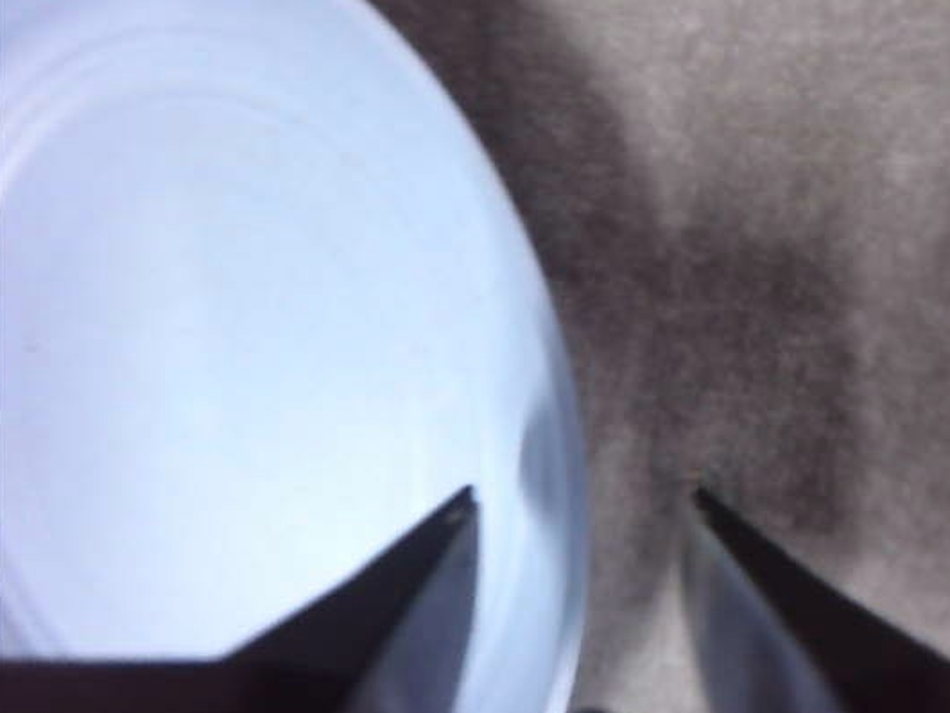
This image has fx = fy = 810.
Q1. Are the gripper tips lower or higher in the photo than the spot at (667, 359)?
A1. The gripper tips are lower in the photo.

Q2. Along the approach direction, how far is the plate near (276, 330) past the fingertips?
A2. The plate near (276, 330) is 37 mm ahead.

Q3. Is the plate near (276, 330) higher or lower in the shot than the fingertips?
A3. In the shot, the plate near (276, 330) appears higher than the fingertips.

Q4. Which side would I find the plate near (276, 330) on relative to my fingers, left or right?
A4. Confirmed: left.

